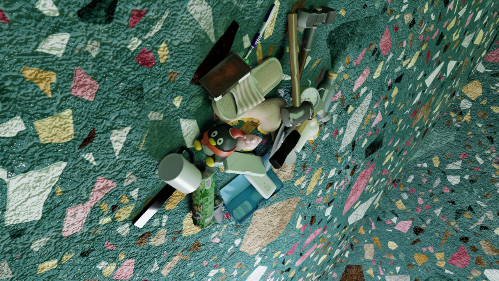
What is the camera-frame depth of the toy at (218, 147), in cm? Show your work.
Edges: (206, 163), (241, 132)
Actual size across the line of sight ≈ 13.0 cm
Apparent size = √((241 − 206)² + (163 − 132)²) = 47 px
Focal length ≈ 360 px
Depth = focal length × actual size / apparent size = 360 × 13.0 / 47 = 99.6 cm
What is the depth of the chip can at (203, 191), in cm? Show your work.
Edges: (203, 162), (202, 228)
Actual size across the line of sight ≈ 19.8 cm
Apparent size = √((203 − 202)² + (228 − 162)²) = 66 px
Depth = focal length × actual size / apparent size = 360 × 19.8 / 66 = 108.0 cm
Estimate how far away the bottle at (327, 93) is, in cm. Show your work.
Edges: (337, 73), (323, 109)
Actual size across the line of sight ≈ 14.0 cm
Apparent size = √((337 − 323)² + (109 − 73)²) = 39 px
Depth = focal length × actual size / apparent size = 360 × 14.0 / 39 = 129.2 cm
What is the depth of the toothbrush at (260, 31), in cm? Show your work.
Edges: (275, 4), (245, 61)
Actual size across the line of sight ≈ 16.9 cm
Apparent size = √((275 − 245)² + (61 − 4)²) = 64 px
Depth = focal length × actual size / apparent size = 360 × 16.9 / 64 = 95.1 cm
